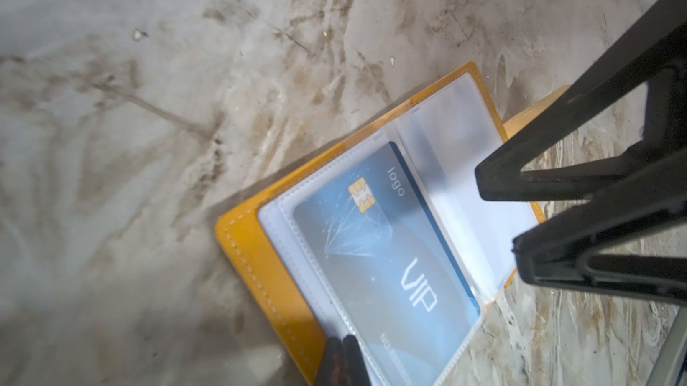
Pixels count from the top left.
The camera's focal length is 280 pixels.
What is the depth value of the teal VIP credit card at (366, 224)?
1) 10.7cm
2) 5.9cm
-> 1) 10.7cm
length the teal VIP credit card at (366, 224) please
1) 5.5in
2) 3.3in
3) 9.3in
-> 2) 3.3in
